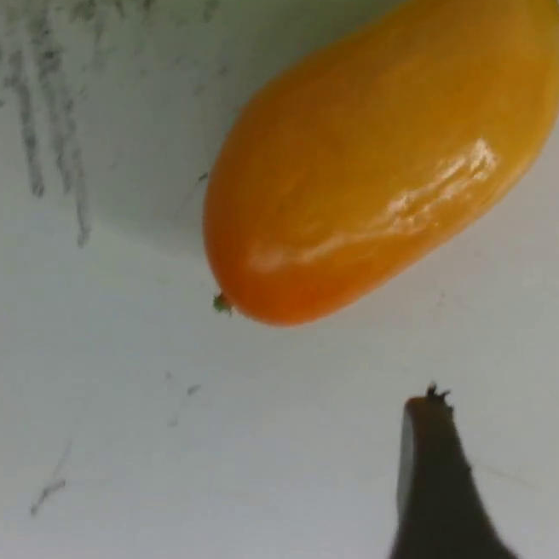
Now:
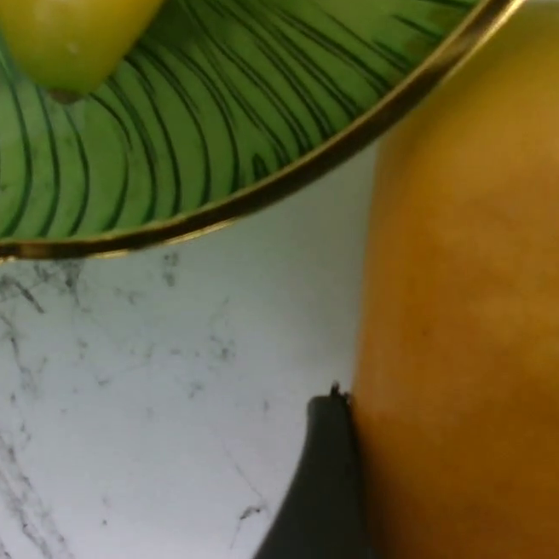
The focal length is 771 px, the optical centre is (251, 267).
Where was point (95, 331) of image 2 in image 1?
[145, 42]
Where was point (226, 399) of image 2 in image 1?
[211, 103]
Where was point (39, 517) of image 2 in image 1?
[67, 157]
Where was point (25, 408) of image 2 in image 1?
[84, 82]
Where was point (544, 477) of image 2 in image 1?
[383, 60]
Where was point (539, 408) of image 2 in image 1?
[389, 35]
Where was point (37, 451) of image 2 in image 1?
[82, 112]
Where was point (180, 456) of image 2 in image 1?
[172, 134]
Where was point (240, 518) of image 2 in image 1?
[196, 183]
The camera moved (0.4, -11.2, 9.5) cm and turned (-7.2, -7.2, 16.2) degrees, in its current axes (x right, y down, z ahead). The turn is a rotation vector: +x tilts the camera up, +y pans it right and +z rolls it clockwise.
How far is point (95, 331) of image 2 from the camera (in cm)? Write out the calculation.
Same point in image 1: (145, 42)
Lens distortion: small
Without the rotation = (145, 42) rotated by (7.2, 7.2, -16.2) degrees = (165, -36)
Disparity in y = -36 − 331 = -367 px
Pixels from centre = -36 − 267 = -303 px
Depth = (focal length × move down − pixels from centre × move ahead) ÷ disparity = (771 × (-11.2) − (-303) × 9.5) ÷ (-367) = (-8635.2 − (-2878.5)) ÷ (-367) = -5756.7 ÷ (-367) = 15.7 cm
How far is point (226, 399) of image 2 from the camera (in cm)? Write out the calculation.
Same point in image 1: (211, 103)
Lens distortion: small
Without the rotation = (211, 103) rotated by (7.2, 7.2, -16.2) degrees = (248, 5)
Disparity in y = 5 − 399 = -394 px
Pixels from centre = 5 − 267 = -262 px
Depth = (focal length × move down − pixels from centre × move ahead) ÷ disparity = (771 × (-11.2) − (-262) × 9.5) ÷ (-394) = (-8635.2 − (-2489)) ÷ (-394) = -6146.2 ÷ (-394) = 15.6 cm
